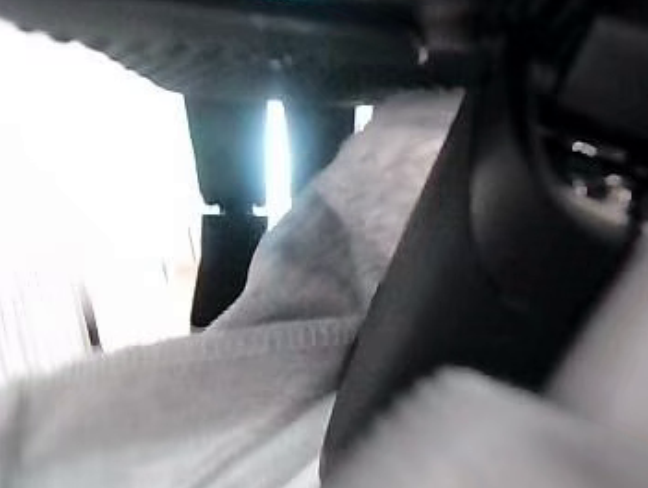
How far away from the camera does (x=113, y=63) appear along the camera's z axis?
0.240 ft

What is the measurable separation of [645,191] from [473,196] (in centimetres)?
2.2

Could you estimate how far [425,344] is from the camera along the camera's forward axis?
0.243 feet

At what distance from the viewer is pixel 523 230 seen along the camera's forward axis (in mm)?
63

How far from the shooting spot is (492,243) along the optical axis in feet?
0.21

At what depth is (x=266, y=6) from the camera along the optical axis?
5.9 cm

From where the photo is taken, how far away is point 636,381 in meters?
0.07

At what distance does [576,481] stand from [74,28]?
7.7 cm

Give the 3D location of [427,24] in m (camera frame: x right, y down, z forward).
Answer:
(0.011, -0.022, 0.059)

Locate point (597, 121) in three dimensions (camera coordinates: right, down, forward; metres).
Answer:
(0.032, -0.014, 0.064)

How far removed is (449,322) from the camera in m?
0.07

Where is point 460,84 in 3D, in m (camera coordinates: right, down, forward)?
(0.016, -0.018, 0.065)

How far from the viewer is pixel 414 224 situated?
0.08m

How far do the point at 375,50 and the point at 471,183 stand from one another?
1.8 centimetres

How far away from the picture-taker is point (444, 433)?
0.07m

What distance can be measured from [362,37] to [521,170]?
2.2 centimetres
